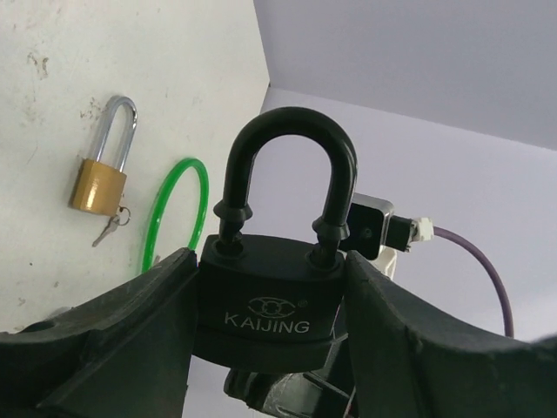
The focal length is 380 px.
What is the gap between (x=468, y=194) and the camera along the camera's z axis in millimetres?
870

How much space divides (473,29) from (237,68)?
0.398 metres

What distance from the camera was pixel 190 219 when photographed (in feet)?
2.039

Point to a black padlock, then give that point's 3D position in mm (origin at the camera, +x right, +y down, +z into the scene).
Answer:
[271, 305], at (-2, 32, 126)

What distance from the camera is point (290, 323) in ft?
0.423

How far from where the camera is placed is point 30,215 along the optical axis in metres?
0.291

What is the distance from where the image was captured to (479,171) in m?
0.880

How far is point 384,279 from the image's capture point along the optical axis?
0.350ft

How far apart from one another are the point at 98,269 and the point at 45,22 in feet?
0.787

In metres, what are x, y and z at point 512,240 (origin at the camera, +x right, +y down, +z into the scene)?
(0.530, 0.072, 0.840)

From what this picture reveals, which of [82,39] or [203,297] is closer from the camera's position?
[203,297]

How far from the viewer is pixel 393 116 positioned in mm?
927

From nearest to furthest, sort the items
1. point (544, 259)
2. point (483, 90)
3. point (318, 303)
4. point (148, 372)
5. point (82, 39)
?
point (148, 372) < point (318, 303) < point (82, 39) < point (483, 90) < point (544, 259)

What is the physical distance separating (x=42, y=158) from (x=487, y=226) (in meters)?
0.870

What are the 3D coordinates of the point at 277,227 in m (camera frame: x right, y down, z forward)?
(-0.003, 0.044, 0.881)

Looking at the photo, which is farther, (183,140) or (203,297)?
(183,140)

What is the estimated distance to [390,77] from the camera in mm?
792

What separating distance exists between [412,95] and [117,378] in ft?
2.867
